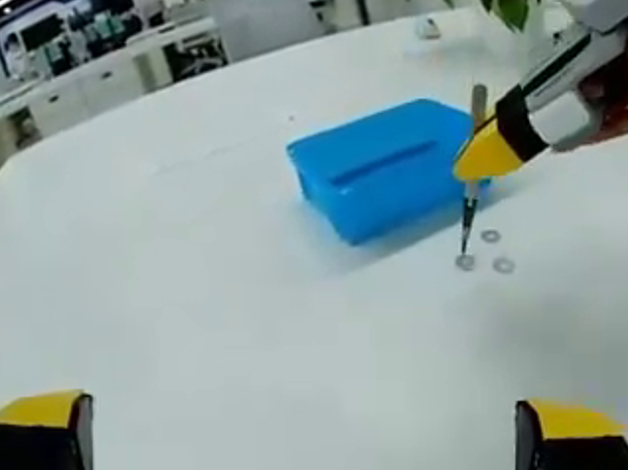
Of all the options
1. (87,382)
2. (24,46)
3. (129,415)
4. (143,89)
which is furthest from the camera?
(24,46)

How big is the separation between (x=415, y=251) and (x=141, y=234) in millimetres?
289

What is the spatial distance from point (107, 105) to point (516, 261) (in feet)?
8.821

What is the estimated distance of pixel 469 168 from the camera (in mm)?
233

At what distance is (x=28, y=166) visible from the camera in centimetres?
77.3

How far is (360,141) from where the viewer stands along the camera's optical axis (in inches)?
16.30

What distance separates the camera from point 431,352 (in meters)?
0.241

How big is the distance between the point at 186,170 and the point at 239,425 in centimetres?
38.5

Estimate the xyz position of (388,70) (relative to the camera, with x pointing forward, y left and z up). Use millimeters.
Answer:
(707, -137, 298)

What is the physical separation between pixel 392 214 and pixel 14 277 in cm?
44.0

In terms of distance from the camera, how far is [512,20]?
1.879 ft

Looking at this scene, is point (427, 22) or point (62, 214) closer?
point (62, 214)

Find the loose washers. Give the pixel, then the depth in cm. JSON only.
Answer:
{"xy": [502, 263], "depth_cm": 28.3}

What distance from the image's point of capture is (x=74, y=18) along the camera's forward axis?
164.73 inches

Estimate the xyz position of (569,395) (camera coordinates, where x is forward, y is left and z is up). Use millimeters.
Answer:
(189, -142, -93)

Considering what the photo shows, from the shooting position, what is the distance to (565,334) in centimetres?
22.0

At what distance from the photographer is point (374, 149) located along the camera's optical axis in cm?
42.3

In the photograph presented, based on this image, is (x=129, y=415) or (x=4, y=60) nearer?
(x=129, y=415)
